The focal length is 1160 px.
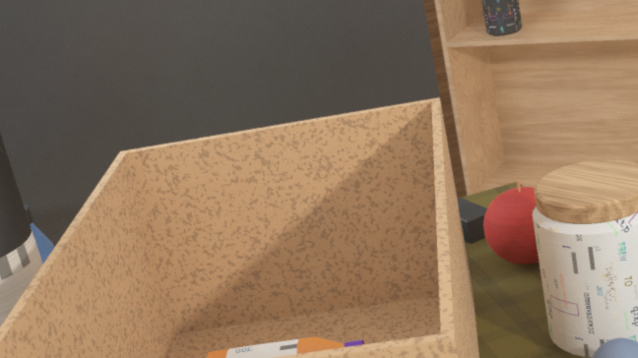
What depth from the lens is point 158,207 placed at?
0.95 meters

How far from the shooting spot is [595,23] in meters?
2.07

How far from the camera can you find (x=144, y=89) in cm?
129.8

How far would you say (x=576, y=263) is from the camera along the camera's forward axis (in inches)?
31.07

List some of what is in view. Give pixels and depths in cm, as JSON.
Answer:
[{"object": "jar", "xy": [603, 256], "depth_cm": 78.0}]

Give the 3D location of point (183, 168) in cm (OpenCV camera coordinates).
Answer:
(-10.9, -0.8, 93.2)

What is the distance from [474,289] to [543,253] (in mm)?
155

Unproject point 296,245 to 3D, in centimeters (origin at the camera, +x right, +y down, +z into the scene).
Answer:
(-1.8, 5.4, 94.9)

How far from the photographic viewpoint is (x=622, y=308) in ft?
2.60

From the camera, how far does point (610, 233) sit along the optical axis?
30.45 inches

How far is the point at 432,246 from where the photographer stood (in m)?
0.94

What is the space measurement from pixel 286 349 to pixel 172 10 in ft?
1.84

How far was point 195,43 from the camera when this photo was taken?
129.6 cm
